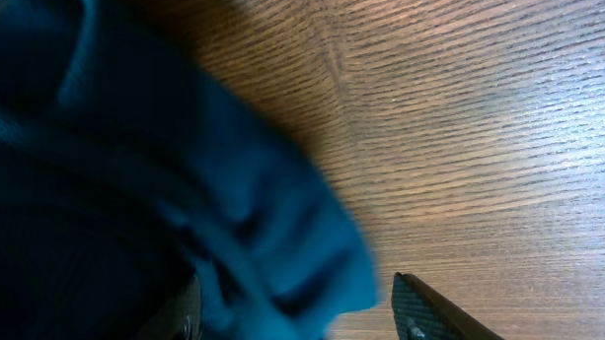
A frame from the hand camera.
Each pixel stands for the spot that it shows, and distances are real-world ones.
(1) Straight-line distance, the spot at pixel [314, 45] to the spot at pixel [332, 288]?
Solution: It comes to 11.9 centimeters.
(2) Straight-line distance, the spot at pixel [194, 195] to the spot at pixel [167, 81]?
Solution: It comes to 4.6 centimeters.
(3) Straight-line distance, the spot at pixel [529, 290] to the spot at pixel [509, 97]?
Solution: It comes to 10.7 centimeters.
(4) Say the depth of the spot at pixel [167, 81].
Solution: Depth: 10.6 centimeters.
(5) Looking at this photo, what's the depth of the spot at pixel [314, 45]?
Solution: It's 9.6 centimeters away.
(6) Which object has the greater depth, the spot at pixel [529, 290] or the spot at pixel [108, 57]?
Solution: The spot at pixel [529, 290], by depth.
